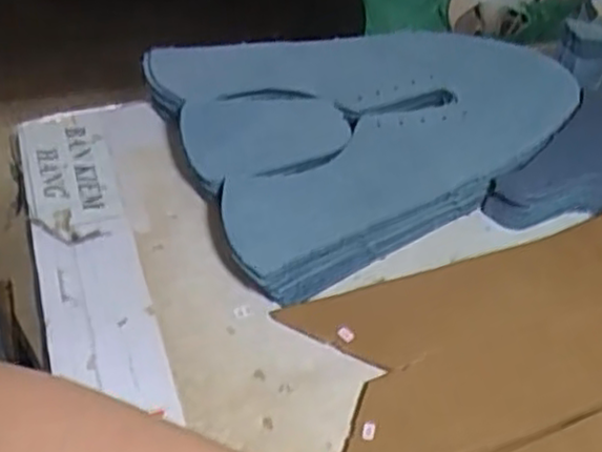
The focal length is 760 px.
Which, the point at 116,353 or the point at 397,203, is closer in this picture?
the point at 116,353

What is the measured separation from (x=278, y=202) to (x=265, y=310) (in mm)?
65

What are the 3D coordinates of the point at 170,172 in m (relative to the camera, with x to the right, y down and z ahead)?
(-0.084, -0.034, 0.491)

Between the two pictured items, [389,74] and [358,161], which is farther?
[389,74]

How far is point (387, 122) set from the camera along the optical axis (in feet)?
1.660

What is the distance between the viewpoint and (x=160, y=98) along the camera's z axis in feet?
1.679

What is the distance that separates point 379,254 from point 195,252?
0.109 metres

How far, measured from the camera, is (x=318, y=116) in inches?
20.03

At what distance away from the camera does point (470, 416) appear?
0.370m

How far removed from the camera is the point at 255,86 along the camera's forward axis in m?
0.521

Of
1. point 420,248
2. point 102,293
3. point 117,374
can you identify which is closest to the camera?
point 117,374

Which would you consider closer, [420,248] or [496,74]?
[420,248]

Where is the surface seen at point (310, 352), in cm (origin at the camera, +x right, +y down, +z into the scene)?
(0.5, 6.7, 40.1)

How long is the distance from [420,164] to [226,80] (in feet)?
0.484

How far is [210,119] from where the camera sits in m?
0.487

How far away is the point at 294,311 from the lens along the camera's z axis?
0.420 meters

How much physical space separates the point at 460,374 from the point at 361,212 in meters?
0.108

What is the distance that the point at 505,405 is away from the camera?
14.79 inches

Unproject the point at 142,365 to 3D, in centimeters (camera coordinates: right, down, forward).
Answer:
(-8.1, 7.1, 38.9)

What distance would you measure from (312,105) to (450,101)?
0.099 metres

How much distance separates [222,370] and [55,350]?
8.8 cm

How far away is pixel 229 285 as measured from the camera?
429mm

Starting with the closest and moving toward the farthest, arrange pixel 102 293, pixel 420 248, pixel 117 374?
pixel 117 374 < pixel 102 293 < pixel 420 248
